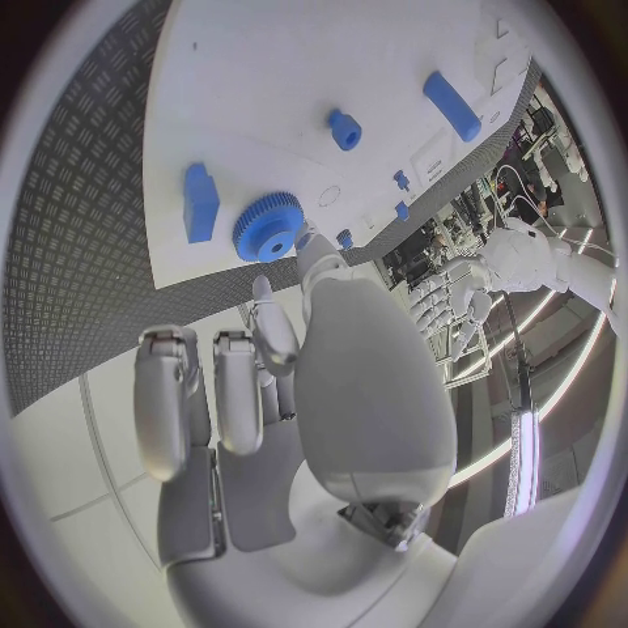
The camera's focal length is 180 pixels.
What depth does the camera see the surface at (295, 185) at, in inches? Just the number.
4.6

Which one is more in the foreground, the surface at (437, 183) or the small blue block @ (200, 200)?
small blue block @ (200, 200)

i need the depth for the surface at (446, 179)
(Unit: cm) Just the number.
26.1

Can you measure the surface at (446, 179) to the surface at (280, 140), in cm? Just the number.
38.5

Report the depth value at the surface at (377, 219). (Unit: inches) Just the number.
10.6

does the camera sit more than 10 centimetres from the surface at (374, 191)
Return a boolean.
true

